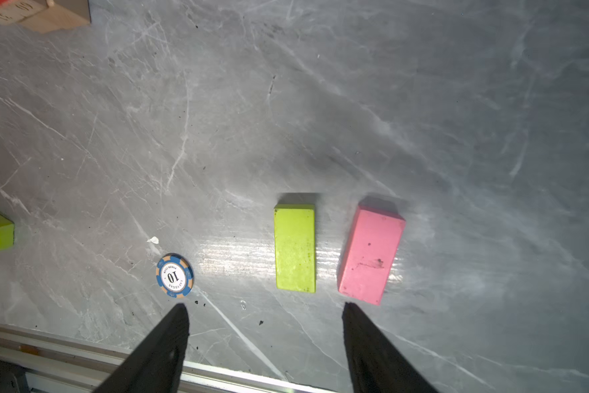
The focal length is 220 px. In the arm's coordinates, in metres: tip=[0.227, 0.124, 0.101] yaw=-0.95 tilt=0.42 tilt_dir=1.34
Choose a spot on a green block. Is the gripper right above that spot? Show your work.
Green block: pixel (293, 216)
Spot straight below the gripper: (291, 243)
Gap right in the picture: about 0.002 m
Gap up in the picture: about 0.020 m
Picture right, in the arm's axes = (cos(yaw), sin(yaw)) = (cos(-0.95), sin(-0.95)) = (0.582, -0.813)
Picture up, in the arm's axes = (-sin(yaw), cos(yaw)) = (0.813, 0.582)
Move = gap right * picture right + gap up * picture up = 0.002 * (0.582, -0.813) + 0.020 * (0.813, 0.582) = (0.017, 0.010) m
Goal = tip + move = (0.227, 0.124) + (0.017, 0.010) = (0.244, 0.134) m
Length of the move = sqrt(0.017^2 + 0.010^2) = 0.01972 m
Lined up (within 0.02 m)? 0.01972 < 0.02, so yes
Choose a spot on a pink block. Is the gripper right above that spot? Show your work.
Pink block: pixel (377, 225)
Spot straight below the gripper: (291, 243)
Gap right in the picture: about 0.057 m
Gap up in the picture: about 0.018 m
Picture right, in the arm's axes = (cos(yaw), sin(yaw)) = (cos(-0.95), sin(-0.95)) = (0.582, -0.813)
Picture up, in the arm's axes = (-sin(yaw), cos(yaw)) = (0.813, 0.582)
Move = gap right * picture right + gap up * picture up = 0.057 * (0.582, -0.813) + 0.018 * (0.813, 0.582) = (0.048, -0.036) m
Goal = tip + move = (0.227, 0.124) + (0.048, -0.036) = (0.275, 0.088) m
Length of the move = sqrt(0.048^2 + (-0.036)^2) = 0.060 m
Lined up (within 0.02 m)? 0.060 >= 0.02, so no
